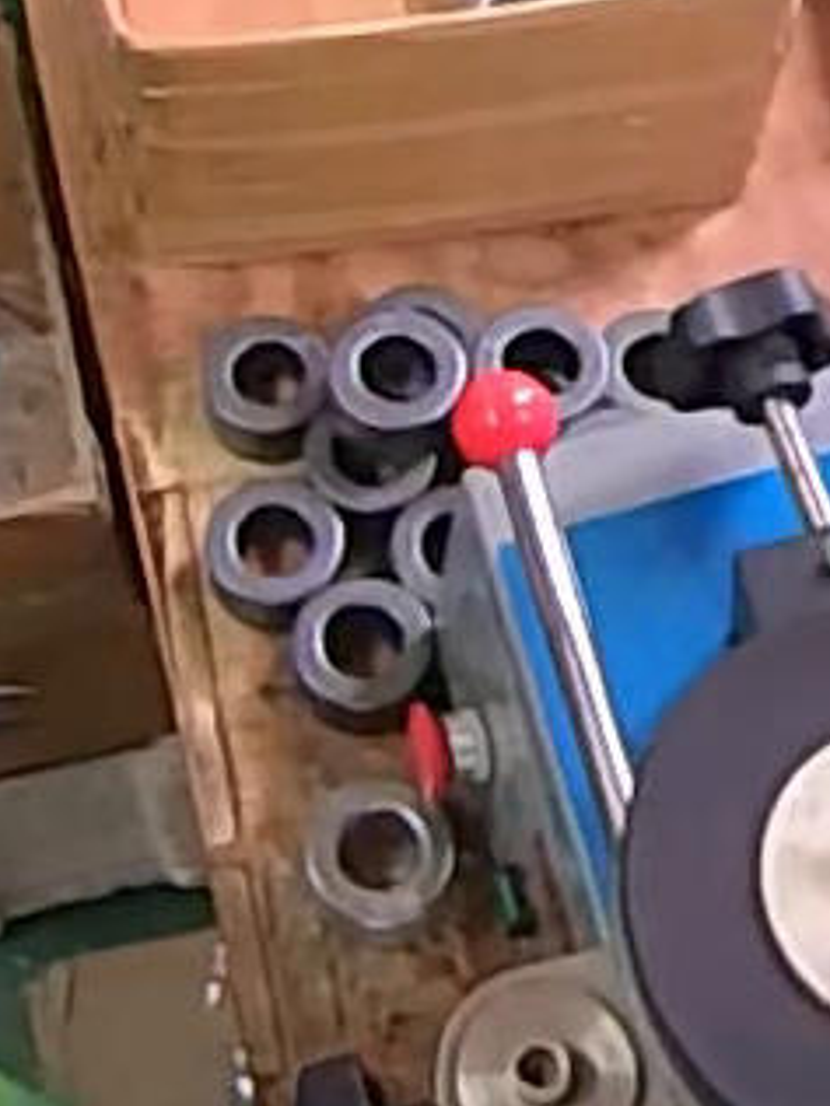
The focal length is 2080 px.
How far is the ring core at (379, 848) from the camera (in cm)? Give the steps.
Edge pixels: (382, 780), (382, 936)
Actual size ≈ 6.5 cm
Apparent size = 936 - 780 = 156 px
Depth = focal length * actual size / apparent size = 2080 * 6.5 / 156 = 86.7 cm
